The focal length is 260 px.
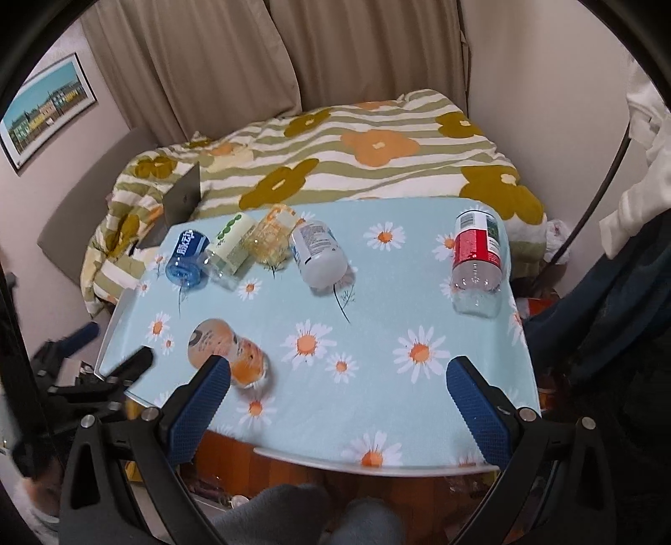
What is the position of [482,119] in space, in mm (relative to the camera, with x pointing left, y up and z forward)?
(-777, 881, 989)

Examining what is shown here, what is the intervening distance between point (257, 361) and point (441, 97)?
4.640 feet

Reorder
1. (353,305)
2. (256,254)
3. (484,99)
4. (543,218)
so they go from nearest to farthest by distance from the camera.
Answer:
(353,305) < (256,254) < (543,218) < (484,99)

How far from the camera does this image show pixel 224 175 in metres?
0.990

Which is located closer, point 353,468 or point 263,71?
point 353,468

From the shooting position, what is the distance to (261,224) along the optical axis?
365 millimetres

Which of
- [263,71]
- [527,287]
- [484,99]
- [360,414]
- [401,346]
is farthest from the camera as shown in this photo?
[263,71]

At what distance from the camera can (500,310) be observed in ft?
0.852

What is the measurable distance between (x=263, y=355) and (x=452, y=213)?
1.178ft

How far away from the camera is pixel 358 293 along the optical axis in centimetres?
33.6

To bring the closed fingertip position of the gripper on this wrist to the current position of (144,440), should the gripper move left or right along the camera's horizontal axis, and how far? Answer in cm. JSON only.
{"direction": "left", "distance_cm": 6.1}

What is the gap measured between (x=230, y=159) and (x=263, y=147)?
0.558 ft

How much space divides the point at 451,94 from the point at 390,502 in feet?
6.754

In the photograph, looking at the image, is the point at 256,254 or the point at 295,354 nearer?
the point at 295,354

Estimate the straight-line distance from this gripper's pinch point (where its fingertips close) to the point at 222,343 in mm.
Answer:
159

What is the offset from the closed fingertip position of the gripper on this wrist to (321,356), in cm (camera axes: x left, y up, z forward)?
(1.8, -4.9, 16.9)

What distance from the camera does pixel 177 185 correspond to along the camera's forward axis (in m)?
0.749

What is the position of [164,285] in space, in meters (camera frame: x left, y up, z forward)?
(0.340, -0.001, 0.430)

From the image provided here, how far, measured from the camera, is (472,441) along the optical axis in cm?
20.4

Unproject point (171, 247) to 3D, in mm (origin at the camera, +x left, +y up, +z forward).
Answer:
(375, 87, 496)

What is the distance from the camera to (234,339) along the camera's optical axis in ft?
0.797

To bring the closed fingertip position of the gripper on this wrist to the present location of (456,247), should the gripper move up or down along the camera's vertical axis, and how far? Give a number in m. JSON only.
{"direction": "up", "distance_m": 0.085}

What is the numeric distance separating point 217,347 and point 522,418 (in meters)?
0.251

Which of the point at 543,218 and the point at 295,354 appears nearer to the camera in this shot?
the point at 295,354

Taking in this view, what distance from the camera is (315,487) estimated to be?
0.691 metres

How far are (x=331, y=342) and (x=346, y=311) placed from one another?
0.146ft

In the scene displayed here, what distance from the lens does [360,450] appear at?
0.228m
